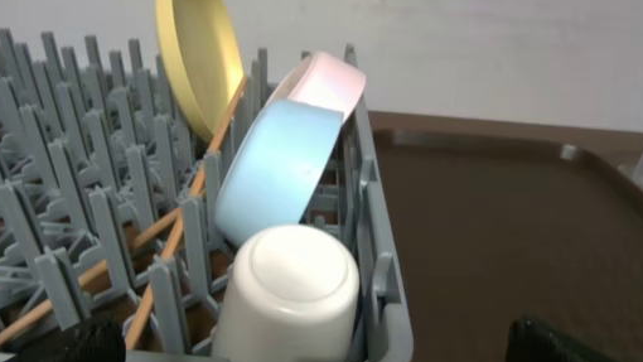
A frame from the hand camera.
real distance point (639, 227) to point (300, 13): 452mm
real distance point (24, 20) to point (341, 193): 508mm
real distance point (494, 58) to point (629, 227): 276mm
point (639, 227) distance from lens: 406mm
